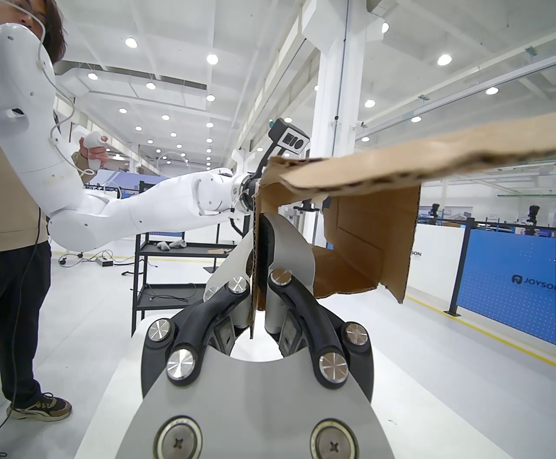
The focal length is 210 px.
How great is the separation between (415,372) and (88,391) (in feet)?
6.632

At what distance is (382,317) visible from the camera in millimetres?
2164

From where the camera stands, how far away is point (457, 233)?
2.354 metres

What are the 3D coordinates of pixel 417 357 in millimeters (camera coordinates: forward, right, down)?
(1544, 1270, 1018)

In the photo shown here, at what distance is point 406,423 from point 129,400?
456 mm

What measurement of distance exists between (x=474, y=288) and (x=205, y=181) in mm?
3194

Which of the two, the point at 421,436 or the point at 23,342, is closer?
the point at 421,436

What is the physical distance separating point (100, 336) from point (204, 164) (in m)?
4.840

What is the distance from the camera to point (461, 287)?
2.270 metres

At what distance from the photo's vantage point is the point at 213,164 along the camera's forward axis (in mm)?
5599

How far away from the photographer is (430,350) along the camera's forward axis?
63.73 inches

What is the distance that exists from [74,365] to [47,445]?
0.495m

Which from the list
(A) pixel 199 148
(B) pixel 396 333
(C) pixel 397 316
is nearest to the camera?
(B) pixel 396 333

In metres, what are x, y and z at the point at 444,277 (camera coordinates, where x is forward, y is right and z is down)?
(2.474, 2.390, 0.625)

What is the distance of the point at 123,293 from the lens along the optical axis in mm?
2080

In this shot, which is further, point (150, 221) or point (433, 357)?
point (433, 357)

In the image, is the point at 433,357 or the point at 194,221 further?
the point at 433,357

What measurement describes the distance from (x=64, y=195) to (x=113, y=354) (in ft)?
4.371

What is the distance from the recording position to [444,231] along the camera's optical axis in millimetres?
2508

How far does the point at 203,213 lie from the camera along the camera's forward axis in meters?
0.431

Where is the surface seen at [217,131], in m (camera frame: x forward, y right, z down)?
(5.333, -1.069, -2.506)

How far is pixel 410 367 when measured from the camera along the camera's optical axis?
143.4cm

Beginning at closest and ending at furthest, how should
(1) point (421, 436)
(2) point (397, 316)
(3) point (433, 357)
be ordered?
(1) point (421, 436) < (3) point (433, 357) < (2) point (397, 316)
